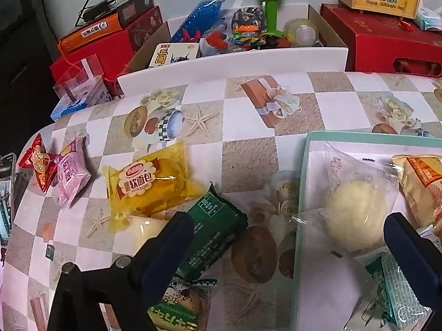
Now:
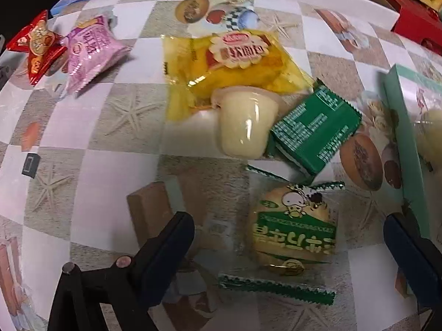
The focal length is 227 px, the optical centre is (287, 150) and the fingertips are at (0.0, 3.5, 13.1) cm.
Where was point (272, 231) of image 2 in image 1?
[156, 310]
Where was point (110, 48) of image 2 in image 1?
[79, 175]
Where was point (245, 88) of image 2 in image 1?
[137, 214]
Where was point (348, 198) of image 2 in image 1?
[231, 291]
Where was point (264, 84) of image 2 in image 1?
[166, 198]
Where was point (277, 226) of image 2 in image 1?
[159, 308]
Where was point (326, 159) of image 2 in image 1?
[194, 264]
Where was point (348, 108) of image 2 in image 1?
[228, 211]
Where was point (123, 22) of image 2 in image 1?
[93, 140]
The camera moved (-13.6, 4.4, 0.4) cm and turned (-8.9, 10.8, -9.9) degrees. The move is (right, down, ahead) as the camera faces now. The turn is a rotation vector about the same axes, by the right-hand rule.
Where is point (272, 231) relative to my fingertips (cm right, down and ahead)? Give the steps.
In image 1: (156, 310)
Lens distortion: too large to triangulate
Estimated depth ≈ 11.1 cm
Right of the camera ≈ -0.7 cm
Down from the camera ≈ 4.2 cm
From the fingertips = (right, down, depth) - fingertips = (-0.7, 4.2, 11.1) - (0.0, 3.5, 13.1) = (-0.7, 0.7, -2.0) cm
Between the fingers? yes
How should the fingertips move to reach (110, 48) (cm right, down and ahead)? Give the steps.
In image 1: (79, 175)
Lens distortion: too large to triangulate
Estimated depth ≈ 13.1 cm
Right of the camera ≈ -14.7 cm
Down from the camera ≈ -8.5 cm
From the fingertips = (right, down, depth) - fingertips = (-14.7, -8.5, 13.1) - (0.0, 3.5, 13.1) = (-14.7, -12.0, 0.0) cm
Between the fingers? no
